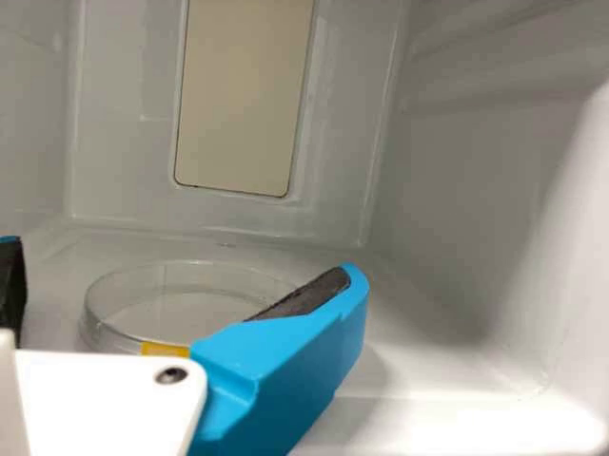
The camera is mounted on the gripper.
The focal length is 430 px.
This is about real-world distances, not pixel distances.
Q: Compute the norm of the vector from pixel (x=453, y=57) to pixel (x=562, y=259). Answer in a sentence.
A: The direct distance between pixel (x=453, y=57) and pixel (x=562, y=259) works out to 0.159 m.
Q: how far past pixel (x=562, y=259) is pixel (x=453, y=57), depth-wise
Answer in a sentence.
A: Pixel (x=453, y=57) is farther from the camera than pixel (x=562, y=259) by 0.101 m.
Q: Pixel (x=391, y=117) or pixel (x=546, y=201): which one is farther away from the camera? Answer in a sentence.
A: Seen from the camera, of pixel (x=391, y=117) and pixel (x=546, y=201) the further one is pixel (x=391, y=117).
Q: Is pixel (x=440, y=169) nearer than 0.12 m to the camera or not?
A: no
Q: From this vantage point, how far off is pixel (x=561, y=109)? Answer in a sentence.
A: Relative to the camera, pixel (x=561, y=109) sits at a depth of 0.184 m.
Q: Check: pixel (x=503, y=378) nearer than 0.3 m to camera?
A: yes
